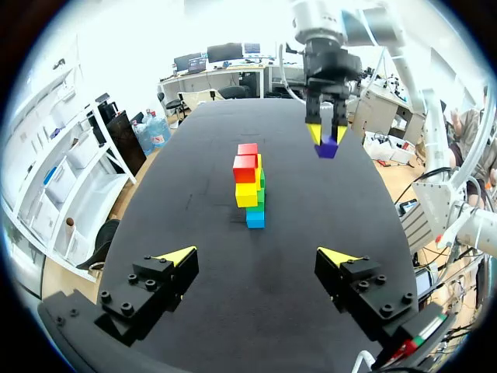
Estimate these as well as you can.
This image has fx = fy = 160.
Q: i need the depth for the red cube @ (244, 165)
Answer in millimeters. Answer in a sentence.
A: Measured from the camera, the red cube @ (244, 165) is 227 millimeters away.
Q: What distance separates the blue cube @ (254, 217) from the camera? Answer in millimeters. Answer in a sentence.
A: Relative to the camera, the blue cube @ (254, 217) sits at a depth of 273 millimeters.
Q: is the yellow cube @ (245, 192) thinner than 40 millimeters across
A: Yes.
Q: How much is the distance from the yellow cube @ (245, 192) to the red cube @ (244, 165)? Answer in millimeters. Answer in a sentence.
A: A string stretched from the yellow cube @ (245, 192) to the red cube @ (244, 165) would measure 38 millimeters.
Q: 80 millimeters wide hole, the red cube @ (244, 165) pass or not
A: Yes.
